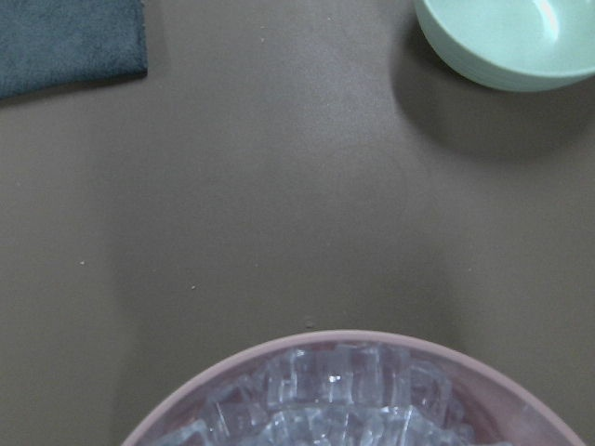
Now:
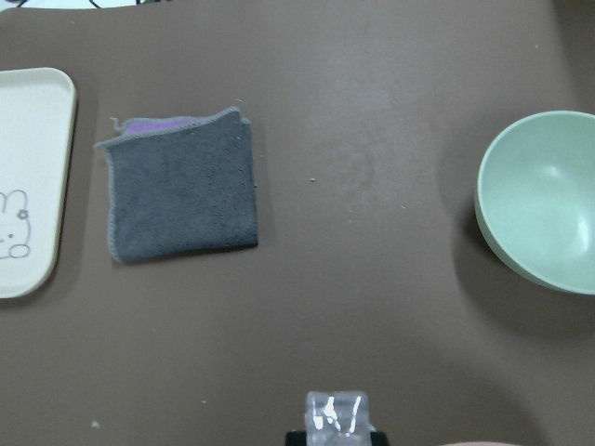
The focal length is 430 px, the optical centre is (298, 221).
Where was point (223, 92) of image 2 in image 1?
out of view
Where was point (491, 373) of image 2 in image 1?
[435, 204]
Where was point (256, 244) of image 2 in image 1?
[144, 73]
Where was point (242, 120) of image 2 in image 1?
out of view
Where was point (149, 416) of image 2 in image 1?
[16, 284]
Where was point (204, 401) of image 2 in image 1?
[84, 262]
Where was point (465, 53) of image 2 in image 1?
out of view
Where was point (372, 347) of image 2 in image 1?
[290, 184]
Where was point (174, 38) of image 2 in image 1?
out of view
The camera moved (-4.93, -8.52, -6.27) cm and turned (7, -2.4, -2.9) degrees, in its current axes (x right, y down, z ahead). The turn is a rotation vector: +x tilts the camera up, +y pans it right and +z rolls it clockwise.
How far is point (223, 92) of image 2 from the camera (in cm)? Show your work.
Match in image 1: out of view, so can't triangulate
Estimated depth ≈ 40.8 cm
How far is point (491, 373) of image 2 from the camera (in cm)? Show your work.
Match in image 1: (435, 204)
Lens distortion: small
Without the rotation = (435, 204) rotated by (-7, 2.4, 2.9) degrees = (455, 264)
Disparity in y = 264 − 373 = -109 px
Pixels from centre = 264 − 221 = 43 px
Depth = (focal length × move down − pixels from centre × move ahead) / disparity = (430 × (-8.52) − 43 × (-6.27)) / (-109) = (-3663.6 − (-269.61)) / (-109) = -3393.99 / (-109) = 31.1 cm
